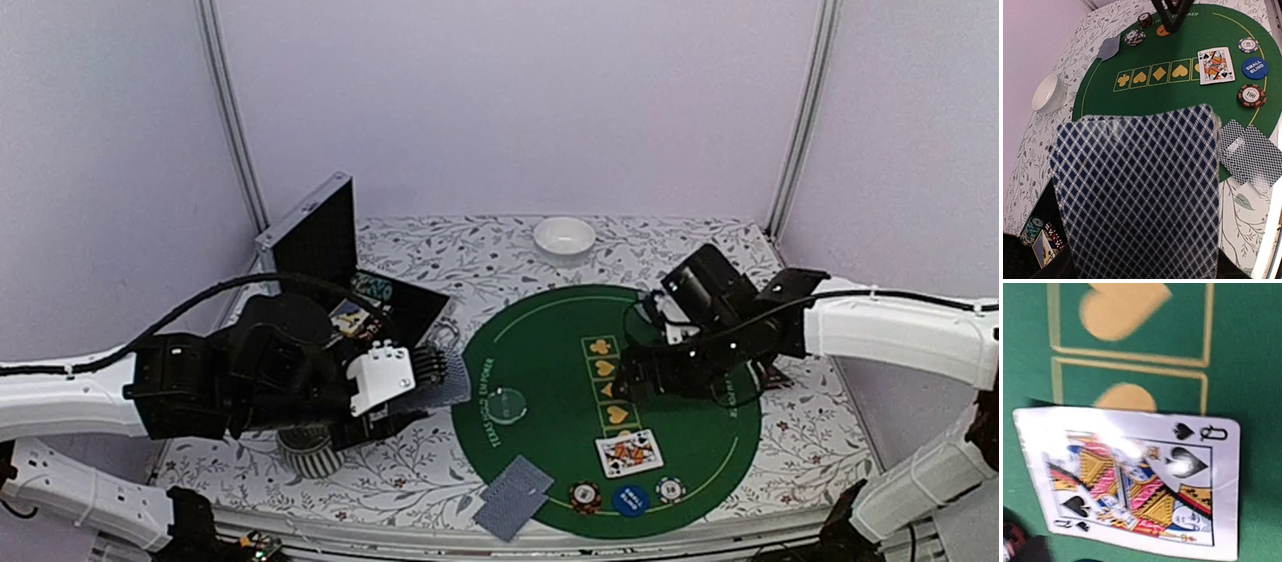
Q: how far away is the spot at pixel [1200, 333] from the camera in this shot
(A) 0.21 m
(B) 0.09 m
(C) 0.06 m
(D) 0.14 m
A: (B) 0.09 m
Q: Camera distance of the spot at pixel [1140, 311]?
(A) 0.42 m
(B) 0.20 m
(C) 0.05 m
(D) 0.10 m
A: (D) 0.10 m
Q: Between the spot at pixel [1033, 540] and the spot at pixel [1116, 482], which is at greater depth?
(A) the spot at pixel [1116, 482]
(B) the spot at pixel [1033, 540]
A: (A) the spot at pixel [1116, 482]
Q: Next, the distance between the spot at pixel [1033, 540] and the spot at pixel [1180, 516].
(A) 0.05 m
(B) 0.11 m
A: (A) 0.05 m
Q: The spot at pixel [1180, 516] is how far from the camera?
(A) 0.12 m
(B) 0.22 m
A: (A) 0.12 m
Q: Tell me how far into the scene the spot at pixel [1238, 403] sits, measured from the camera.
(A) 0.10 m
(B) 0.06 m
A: (A) 0.10 m
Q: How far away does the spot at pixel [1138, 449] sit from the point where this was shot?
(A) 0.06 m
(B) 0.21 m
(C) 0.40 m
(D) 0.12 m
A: (D) 0.12 m
